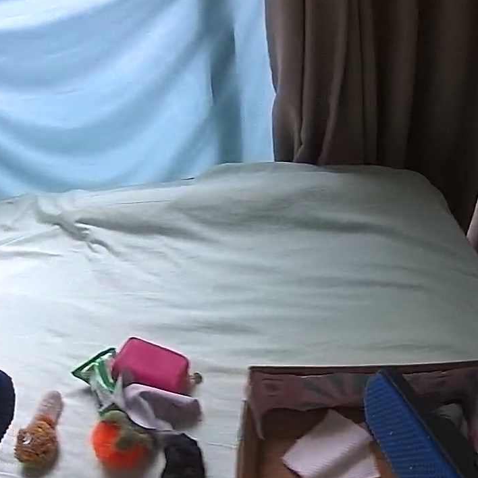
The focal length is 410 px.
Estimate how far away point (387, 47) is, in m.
0.720
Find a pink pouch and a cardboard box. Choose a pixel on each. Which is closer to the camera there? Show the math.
Pink pouch: pixel (150, 364), depth ≈ 55.5 cm
Cardboard box: pixel (285, 404), depth ≈ 49.7 cm
Compare the depths: 49.7 < 55.5
Answer: cardboard box
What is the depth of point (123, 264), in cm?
76.9
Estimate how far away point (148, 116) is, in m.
1.069
